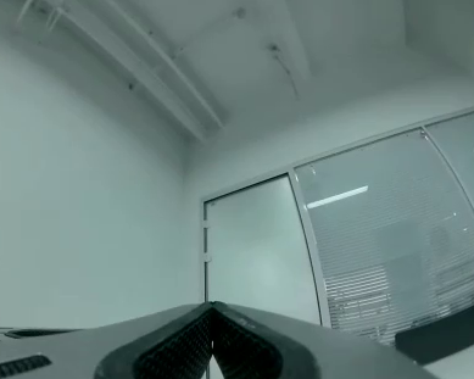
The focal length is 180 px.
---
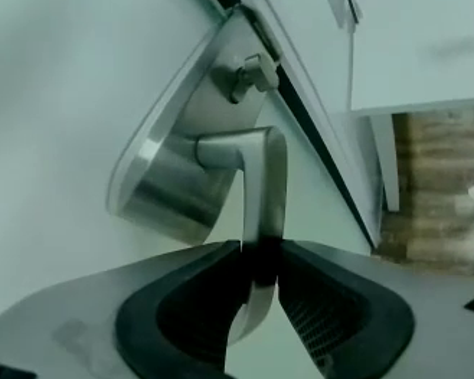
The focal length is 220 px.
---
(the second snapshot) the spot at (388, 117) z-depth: 0.40 m
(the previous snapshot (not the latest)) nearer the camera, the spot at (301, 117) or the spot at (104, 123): The spot at (104, 123)
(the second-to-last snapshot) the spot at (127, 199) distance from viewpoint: 1.32 m
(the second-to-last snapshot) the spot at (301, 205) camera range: 1.41 m
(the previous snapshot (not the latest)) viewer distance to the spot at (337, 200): 1.30 m
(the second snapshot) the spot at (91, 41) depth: 0.09 m
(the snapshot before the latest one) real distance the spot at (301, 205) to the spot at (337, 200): 0.28 m
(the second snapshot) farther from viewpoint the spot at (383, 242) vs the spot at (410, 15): The spot at (383, 242)
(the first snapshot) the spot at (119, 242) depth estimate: 1.12 m
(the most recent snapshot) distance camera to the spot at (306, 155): 0.31 m
